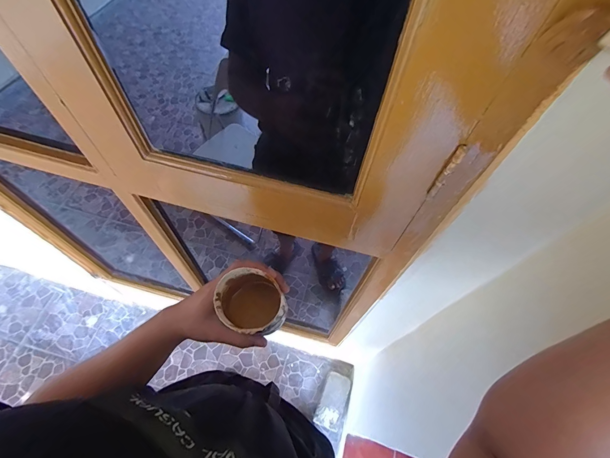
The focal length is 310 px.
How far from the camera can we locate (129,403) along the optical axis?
0.889ft

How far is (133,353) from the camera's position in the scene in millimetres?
375

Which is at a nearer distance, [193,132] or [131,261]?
[131,261]

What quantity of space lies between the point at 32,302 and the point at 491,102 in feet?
6.599

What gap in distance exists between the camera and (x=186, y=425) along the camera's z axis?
0.295 m

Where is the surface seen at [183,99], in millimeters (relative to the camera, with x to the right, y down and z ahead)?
(-914, -974, 2349)

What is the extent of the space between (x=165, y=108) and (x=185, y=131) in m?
0.285

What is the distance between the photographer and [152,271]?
5.379 feet

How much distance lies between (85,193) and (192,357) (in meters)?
1.258

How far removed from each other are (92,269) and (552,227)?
4.672 feet

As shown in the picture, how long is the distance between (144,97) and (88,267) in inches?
62.97

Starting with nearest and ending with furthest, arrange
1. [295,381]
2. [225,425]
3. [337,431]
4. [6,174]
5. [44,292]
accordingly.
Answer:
[225,425] → [337,431] → [295,381] → [44,292] → [6,174]

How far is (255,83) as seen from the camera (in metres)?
0.726

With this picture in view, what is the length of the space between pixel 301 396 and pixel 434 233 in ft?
3.941

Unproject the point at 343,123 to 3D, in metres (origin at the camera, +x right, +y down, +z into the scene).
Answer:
(0.040, -0.110, 0.323)

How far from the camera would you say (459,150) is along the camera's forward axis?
289 mm

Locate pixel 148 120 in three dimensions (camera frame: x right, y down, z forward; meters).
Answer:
(-1.091, -0.759, 2.177)

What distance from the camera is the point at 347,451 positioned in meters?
1.228

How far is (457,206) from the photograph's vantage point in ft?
1.185

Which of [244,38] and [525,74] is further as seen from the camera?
[244,38]

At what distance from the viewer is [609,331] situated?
19.1 cm

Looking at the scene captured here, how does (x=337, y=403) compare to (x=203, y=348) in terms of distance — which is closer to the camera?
(x=337, y=403)

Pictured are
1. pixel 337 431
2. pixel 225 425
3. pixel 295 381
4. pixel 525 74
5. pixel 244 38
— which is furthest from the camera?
pixel 295 381
